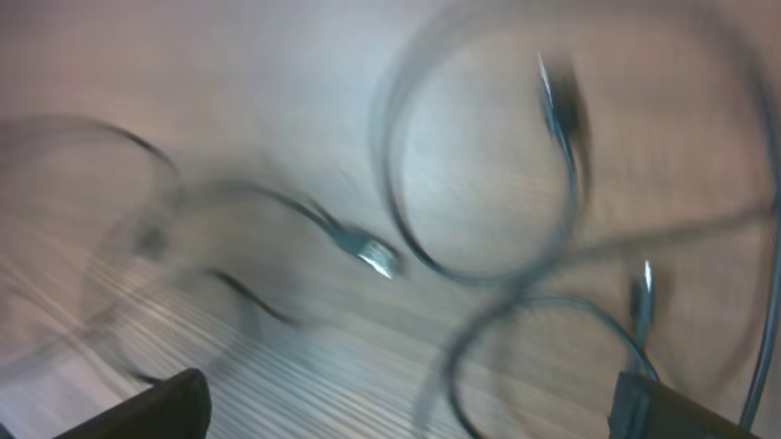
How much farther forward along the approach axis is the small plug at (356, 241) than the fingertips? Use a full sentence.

Looking down the gripper's axis, the fingertips are behind the small plug at (356, 241) by 0.148 meters.

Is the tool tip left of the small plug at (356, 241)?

Nope.

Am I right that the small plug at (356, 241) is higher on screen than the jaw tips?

Yep.

